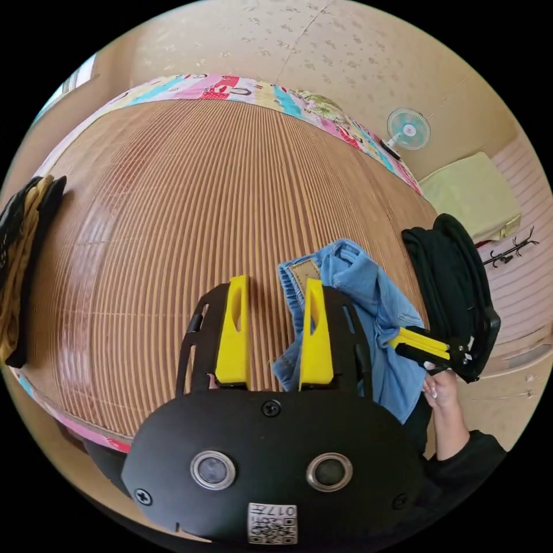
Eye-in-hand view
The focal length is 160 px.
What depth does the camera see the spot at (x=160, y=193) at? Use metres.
0.168 metres
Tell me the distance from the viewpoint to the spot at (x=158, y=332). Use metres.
0.130 metres
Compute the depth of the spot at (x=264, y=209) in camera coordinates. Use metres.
0.215 metres
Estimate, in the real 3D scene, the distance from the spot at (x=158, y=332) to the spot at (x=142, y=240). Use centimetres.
10.6 centimetres
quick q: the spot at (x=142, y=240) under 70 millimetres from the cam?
no
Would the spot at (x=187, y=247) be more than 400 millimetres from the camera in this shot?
no
